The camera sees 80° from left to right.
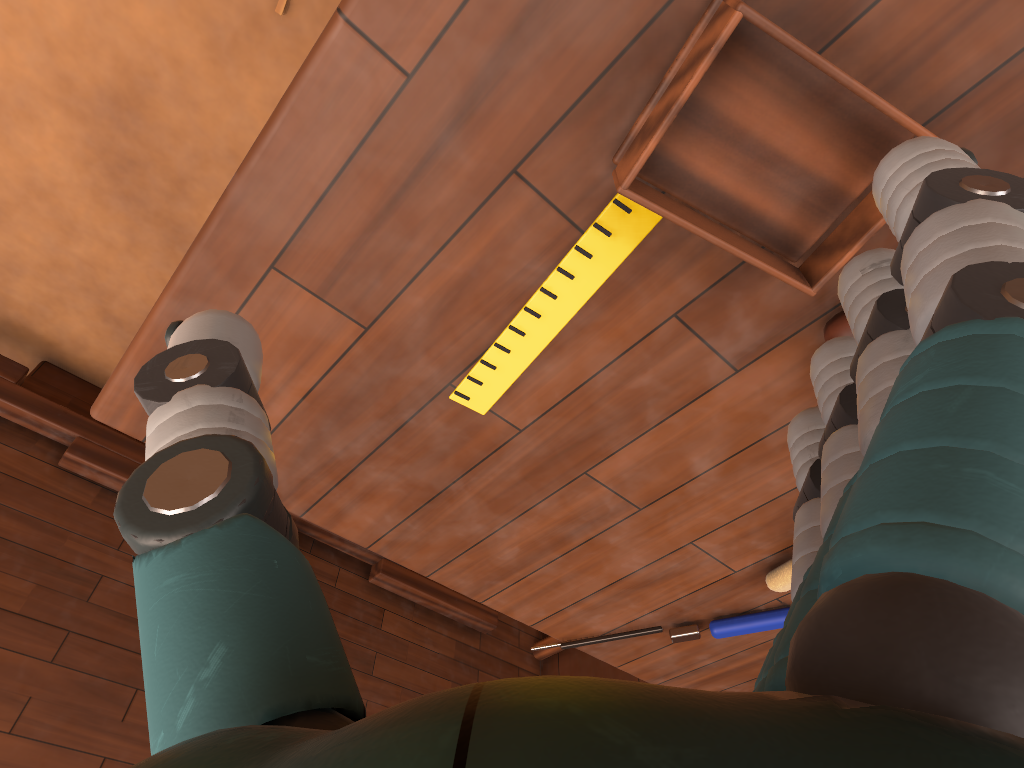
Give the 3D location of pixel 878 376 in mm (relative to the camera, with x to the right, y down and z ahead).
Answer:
(61, -1, 102)

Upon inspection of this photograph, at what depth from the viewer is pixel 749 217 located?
0.394 m

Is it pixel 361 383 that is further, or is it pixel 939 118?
pixel 361 383

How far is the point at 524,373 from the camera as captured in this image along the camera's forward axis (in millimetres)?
490

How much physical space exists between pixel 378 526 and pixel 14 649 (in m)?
0.945

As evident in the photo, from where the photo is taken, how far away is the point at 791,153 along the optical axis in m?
0.366

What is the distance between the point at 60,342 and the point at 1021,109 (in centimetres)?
168.6

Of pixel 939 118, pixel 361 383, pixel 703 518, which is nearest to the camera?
pixel 939 118

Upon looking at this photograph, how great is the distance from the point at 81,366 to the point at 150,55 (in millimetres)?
786

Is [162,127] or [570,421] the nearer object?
[570,421]

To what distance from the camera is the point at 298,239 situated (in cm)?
41.7

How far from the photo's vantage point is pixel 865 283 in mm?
122

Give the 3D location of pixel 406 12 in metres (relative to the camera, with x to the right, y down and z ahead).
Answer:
(-0.057, -0.199, 0.327)

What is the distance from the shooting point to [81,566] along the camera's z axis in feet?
4.058

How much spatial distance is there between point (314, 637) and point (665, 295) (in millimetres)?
396

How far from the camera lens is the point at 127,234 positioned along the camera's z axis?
3.977 ft

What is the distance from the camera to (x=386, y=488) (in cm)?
58.8

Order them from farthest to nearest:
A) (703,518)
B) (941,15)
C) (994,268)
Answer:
(703,518)
(941,15)
(994,268)

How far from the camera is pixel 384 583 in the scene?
1662 millimetres

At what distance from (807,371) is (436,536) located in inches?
15.25

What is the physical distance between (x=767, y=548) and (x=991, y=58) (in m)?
0.465

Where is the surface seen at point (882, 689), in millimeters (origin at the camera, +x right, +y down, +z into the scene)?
(25, 20, 40)

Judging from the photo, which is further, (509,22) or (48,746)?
(48,746)
